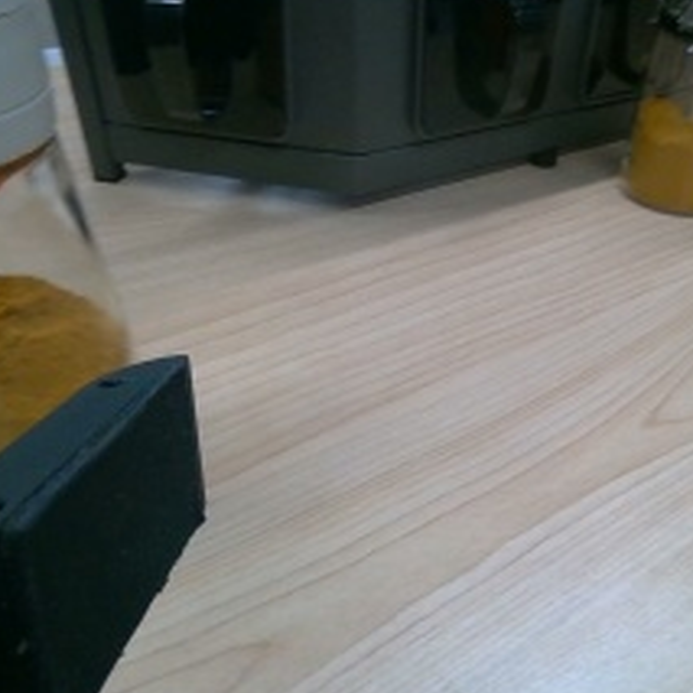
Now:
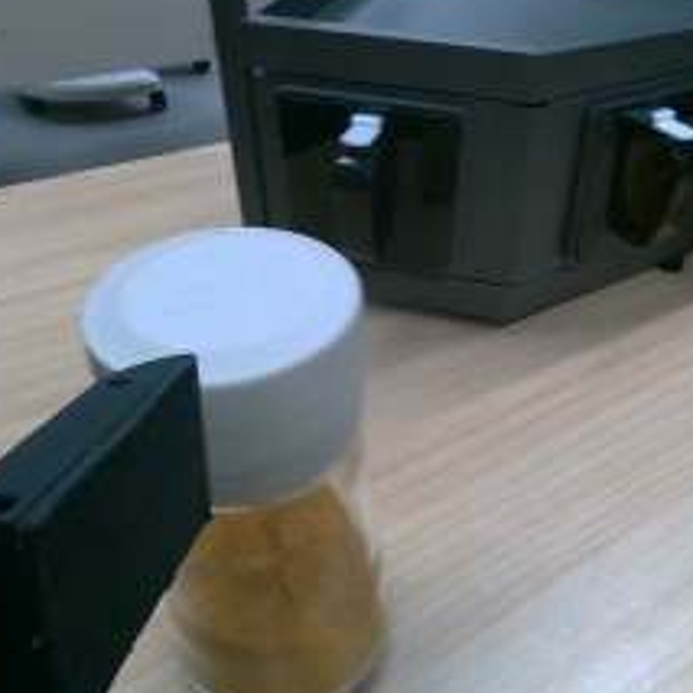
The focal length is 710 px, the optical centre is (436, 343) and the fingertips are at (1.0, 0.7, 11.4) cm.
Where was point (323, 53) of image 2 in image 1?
out of view
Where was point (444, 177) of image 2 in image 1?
[263, 17]
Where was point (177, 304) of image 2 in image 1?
out of view
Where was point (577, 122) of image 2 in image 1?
out of view
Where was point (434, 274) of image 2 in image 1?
[270, 143]
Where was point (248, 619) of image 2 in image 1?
out of view
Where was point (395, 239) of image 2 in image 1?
[229, 107]
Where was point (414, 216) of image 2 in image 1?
[247, 78]
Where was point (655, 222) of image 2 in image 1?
[505, 84]
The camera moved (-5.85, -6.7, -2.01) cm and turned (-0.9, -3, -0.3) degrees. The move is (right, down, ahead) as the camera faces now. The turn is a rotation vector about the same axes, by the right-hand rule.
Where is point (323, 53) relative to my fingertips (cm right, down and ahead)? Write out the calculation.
Same point in image 1: out of view, so can't triangulate
Estimated depth ≈ 28.9 cm
Right of the camera = (x − centre x) × depth ÷ focal length = (323 − 436) × 28.9 ÷ 710 = -4.6 cm
Down from the camera = (y − centre y) × depth ÷ focal length = (53 − 343) × 28.9 ÷ 710 = -11.8 cm
Offset = (right, down, depth) − fingertips = (-4.6, -11.8, 28.9) − (1.0, 0.7, 11.4) = (-5.6, -12.5, 17.5) cm
Between the fingers? no
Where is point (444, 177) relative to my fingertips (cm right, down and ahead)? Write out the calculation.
Same point in image 1: (263, 17)
Lens distortion: small
Without the rotation = (263, 17) rotated by (0.9, 3, 0.3) degrees = (303, 6)
Disparity in y = 6 − 177 = -171 px
Pixels from centre = 6 − 343 = -337 px
Depth = (focal length × move down − pixels from centre × move ahead) ÷ disparity = (710 × (-6.7) − (-337) × (-2.01)) ÷ (-171) = (-4757 − 677.37) ÷ (-171) = -5434.37 ÷ (-171) = 31.8 cm
Right of the camera = (x − centre x) × depth ÷ focal length = (444 − 436) × 31.8 ÷ 710 = 0.4 cm
Down from the camera = (y − centre y) × depth ÷ focal length = (177 − 343) × 31.8 ÷ 710 = -7.4 cm
Offset = (right, down, depth) − fingertips = (0.4, -7.4, 31.8) − (1.0, 0.7, 11.4) = (-0.6, -8.1, 20.4) cm
Between the fingers? no
